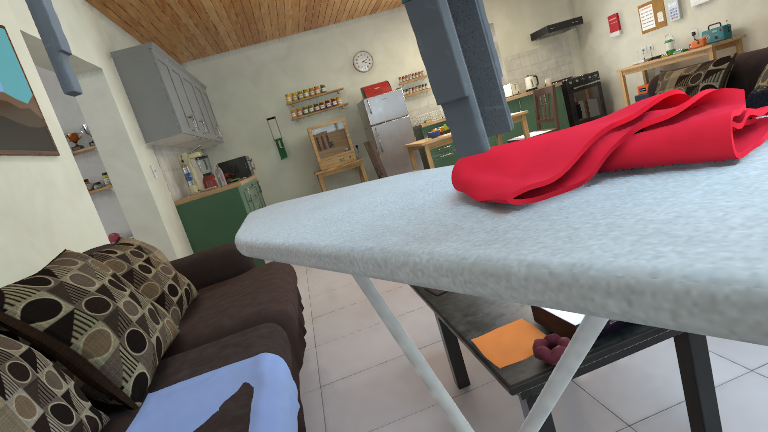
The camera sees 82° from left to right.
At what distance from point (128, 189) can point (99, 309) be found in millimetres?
2632

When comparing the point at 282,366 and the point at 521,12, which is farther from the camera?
the point at 521,12

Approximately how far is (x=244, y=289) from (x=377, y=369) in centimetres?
69.6

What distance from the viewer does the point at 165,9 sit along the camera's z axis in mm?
4099

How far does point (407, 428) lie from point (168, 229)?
9.586ft

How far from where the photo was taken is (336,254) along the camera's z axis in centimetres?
42.6

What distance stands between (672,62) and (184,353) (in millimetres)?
5825

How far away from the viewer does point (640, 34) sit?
19.397ft

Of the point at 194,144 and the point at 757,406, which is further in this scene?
the point at 194,144

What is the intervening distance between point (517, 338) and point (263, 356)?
713 millimetres

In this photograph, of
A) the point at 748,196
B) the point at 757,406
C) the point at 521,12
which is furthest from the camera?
the point at 521,12

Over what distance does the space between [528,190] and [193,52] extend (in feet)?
20.39

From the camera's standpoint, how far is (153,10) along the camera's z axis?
4042mm

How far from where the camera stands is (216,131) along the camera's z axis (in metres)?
5.76

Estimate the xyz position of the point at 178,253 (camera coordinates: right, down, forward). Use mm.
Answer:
(-1722, 314, 3724)

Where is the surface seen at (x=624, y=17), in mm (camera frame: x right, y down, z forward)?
(3286, -2712, 6073)

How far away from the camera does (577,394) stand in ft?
4.67

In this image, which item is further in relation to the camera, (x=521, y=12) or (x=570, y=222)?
(x=521, y=12)

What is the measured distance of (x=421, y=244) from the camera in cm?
34.7

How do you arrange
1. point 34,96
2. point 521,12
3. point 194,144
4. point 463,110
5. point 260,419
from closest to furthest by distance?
1. point 463,110
2. point 260,419
3. point 34,96
4. point 194,144
5. point 521,12

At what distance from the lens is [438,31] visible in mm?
307

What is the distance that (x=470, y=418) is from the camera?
146.3 cm

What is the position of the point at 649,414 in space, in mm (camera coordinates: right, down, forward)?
(753, 563, 1261)
